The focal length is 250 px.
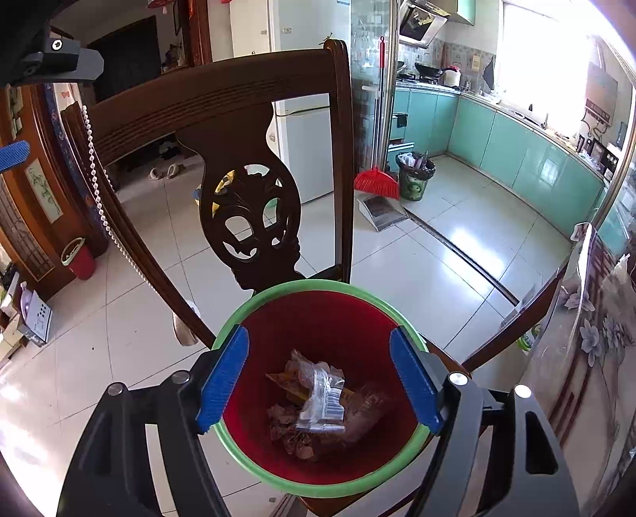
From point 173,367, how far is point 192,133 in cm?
99.1

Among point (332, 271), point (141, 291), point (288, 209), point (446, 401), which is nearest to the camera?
point (446, 401)

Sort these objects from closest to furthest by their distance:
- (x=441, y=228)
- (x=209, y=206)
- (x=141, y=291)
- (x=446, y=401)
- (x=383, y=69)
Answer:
(x=446, y=401) < (x=209, y=206) < (x=383, y=69) < (x=141, y=291) < (x=441, y=228)

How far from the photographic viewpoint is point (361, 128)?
1.346m

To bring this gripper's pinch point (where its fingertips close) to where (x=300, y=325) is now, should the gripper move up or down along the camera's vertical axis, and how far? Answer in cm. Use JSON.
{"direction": "down", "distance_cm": 4.7}

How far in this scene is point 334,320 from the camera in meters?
0.332

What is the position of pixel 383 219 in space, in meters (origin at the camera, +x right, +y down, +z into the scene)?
(0.394, -0.296, 1.441)

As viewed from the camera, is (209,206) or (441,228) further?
(441,228)

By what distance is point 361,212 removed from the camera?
57.70 inches

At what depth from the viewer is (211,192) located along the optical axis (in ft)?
0.993

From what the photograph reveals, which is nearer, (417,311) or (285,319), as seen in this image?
(285,319)

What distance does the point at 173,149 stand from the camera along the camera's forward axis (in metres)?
2.447

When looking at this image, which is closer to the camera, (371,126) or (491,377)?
(491,377)

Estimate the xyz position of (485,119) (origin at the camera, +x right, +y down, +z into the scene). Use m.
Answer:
(1.632, -1.452, 1.636)

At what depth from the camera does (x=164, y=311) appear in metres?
1.054

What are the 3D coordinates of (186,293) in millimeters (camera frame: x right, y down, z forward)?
(-683, 129, 1124)

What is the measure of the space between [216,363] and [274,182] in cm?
32.4

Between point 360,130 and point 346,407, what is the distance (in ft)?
5.004

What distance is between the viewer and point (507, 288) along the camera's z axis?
43.28 inches

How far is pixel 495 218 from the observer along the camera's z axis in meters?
1.513

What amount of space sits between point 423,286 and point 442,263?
0.219 meters

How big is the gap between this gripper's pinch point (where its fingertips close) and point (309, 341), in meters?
0.259

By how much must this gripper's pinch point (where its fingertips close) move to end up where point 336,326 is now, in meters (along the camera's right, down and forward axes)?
(0.023, 0.046, 0.210)

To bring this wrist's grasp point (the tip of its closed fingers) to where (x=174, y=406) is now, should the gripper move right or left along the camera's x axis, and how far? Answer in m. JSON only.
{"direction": "left", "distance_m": 0.043}

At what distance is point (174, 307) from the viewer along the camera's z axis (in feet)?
1.049

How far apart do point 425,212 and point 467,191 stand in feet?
2.200

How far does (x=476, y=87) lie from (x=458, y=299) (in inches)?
100.02
